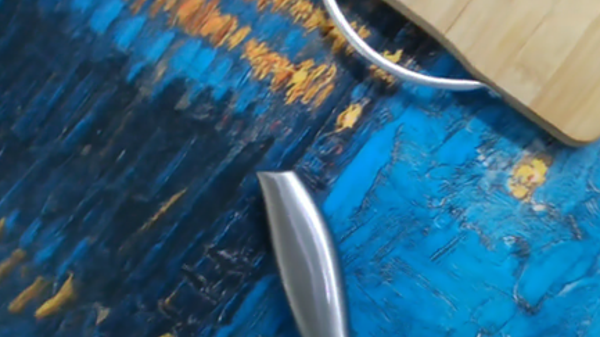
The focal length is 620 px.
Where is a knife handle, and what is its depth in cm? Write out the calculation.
Position in the image: (309, 264)
Edges: (285, 288), (340, 274)
Span in pixels = √((340 − 285)² + (288 − 274)²) = 57 px
True span ≈ 2.9 cm
Depth = focal length × true span / span in pixels = 620 × 2.9 / 57 = 31.5 cm
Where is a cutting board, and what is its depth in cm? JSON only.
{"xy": [564, 35], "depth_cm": 31.2}
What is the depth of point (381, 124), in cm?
33.3
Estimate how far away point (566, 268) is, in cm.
32.2
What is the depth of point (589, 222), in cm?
32.3
